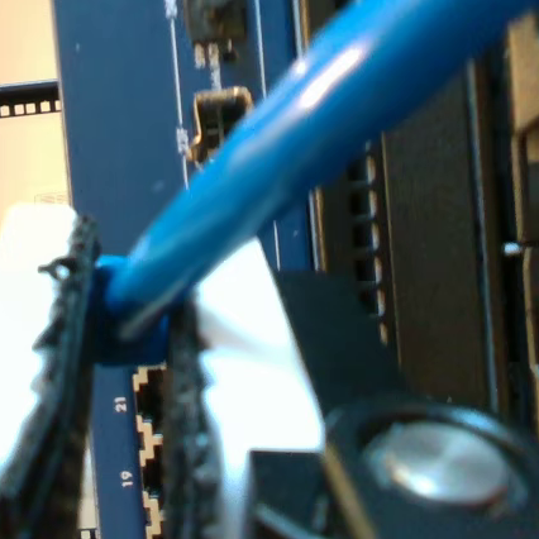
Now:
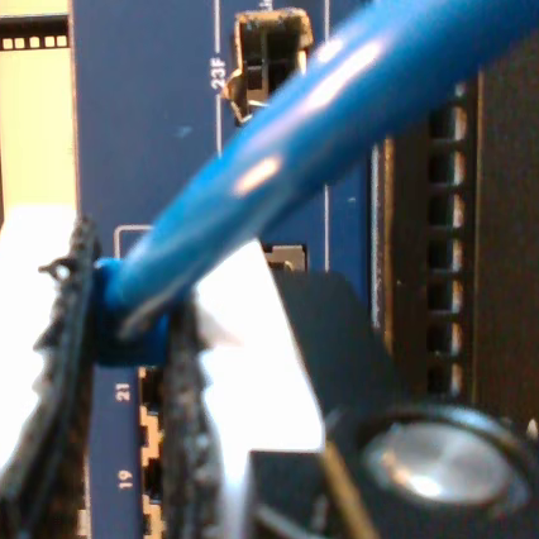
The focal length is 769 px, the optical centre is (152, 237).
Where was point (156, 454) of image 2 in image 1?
[152, 456]
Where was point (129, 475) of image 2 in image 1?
[130, 474]
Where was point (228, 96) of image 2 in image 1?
[191, 157]
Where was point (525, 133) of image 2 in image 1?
[420, 173]
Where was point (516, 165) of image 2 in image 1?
[416, 197]
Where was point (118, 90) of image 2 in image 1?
[103, 157]
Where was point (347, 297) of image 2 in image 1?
on the gripper
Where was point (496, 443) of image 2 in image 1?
on the gripper
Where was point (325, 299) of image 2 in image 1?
on the gripper
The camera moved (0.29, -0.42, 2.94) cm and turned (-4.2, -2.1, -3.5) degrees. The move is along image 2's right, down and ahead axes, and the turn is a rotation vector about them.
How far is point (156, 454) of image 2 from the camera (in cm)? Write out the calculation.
Same point in image 1: (152, 456)
Lens distortion: small
With the camera's turn undone = (152, 456) rotated by (4.2, 2.1, 3.5) degrees = (169, 397)
Parallax in y = 397 - 454 = -57 px
Pixels from centre = 397 - 237 = 160 px
Depth = (focal length * move down - pixels from centre * move ahead) / parallax = (769 * (-0.42) - 160 * 2.94) / (-57) = (-322.98 - 470.4) / (-57) = -793.38 / (-57) = 13.9 cm
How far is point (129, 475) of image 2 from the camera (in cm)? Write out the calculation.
Same point in image 1: (130, 474)
Lens distortion: small
With the camera's turn undone = (130, 474) rotated by (4.2, 2.1, 3.5) degrees = (146, 413)
Parallax in y = 413 - 475 = -62 px
Pixels from centre = 413 - 237 = 176 px
Depth = (focal length * move down - pixels from centre * move ahead) / parallax = (769 * (-0.42) - 176 * 2.94) / (-62) = (-322.98 - 517.44) / (-62) = -840.42 / (-62) = 13.6 cm
